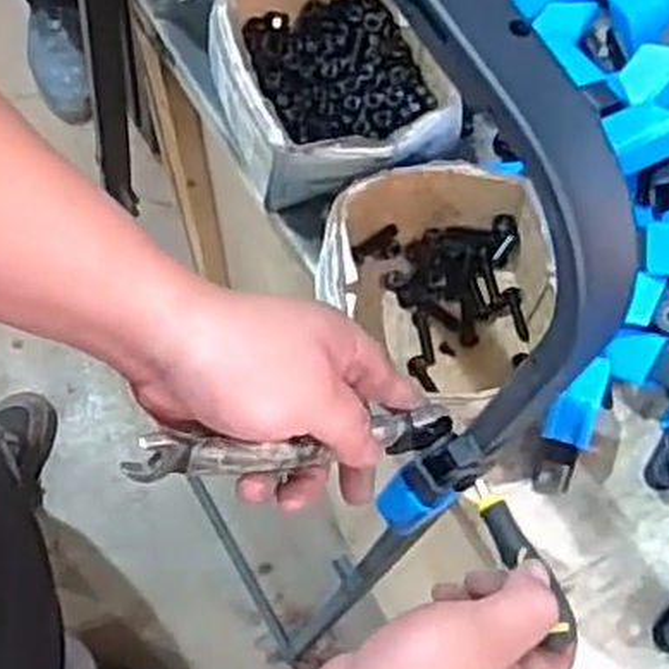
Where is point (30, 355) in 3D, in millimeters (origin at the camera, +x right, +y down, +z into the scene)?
(-453, 31, 1464)

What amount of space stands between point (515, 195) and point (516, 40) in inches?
10.80

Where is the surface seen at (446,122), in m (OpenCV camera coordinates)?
(0.072, -0.136, 0.652)

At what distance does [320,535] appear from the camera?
1365 millimetres

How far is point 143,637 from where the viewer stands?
1.318 meters

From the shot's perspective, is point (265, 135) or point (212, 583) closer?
point (265, 135)

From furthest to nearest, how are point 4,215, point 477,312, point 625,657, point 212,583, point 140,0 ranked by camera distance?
point 212,583 > point 140,0 > point 477,312 > point 625,657 > point 4,215

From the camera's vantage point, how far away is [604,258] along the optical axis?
0.413 metres

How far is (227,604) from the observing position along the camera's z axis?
4.401 ft

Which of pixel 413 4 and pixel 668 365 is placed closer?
pixel 413 4

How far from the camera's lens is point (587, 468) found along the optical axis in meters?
0.655

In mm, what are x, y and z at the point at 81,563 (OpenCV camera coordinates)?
(-353, 319, 1358)

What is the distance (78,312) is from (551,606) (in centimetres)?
24.0

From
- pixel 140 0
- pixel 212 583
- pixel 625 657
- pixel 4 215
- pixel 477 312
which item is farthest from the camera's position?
pixel 212 583

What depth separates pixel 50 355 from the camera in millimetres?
1474

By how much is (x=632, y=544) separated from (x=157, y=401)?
0.351 metres

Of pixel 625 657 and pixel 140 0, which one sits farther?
pixel 140 0

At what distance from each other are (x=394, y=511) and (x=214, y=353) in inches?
7.44

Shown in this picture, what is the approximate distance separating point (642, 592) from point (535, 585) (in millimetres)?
215

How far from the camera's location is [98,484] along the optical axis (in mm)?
1399

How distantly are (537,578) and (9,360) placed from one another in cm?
115.5

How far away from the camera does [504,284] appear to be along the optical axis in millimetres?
686

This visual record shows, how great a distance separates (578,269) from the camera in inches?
15.51
